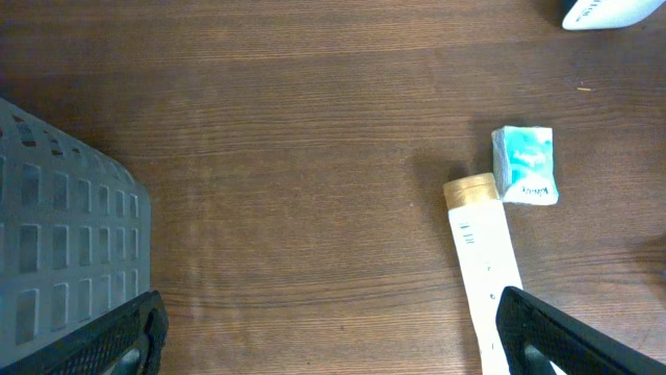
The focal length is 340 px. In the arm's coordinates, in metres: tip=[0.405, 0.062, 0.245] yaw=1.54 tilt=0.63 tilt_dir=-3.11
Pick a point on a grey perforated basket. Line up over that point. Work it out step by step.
Grey perforated basket: pixel (75, 202)
Going straight down, the gripper lands at: (344, 263)
Gap right in the picture ~ -0.176 m
Gap up in the picture ~ 0.044 m
Picture right, in the arm's axes = (cos(yaw), sin(yaw)) = (cos(1.54), sin(1.54)) = (0.031, 1.000)
Picture up, in the arm's axes = (-sin(yaw), cos(yaw)) = (-1.000, 0.031)
Move = gap right * picture right + gap up * picture up = -0.176 * (0.031, 1.000) + 0.044 * (-1.000, 0.031) = (-0.049, -0.175) m
New position = tip + move = (0.405, 0.062) + (-0.049, -0.175) = (0.356, -0.113) m
Distance to move = sqrt((-0.049)**2 + (-0.175)**2) = 0.182 m
Lined up to begin with (within 0.02 m)? 0.182 >= 0.02, so no
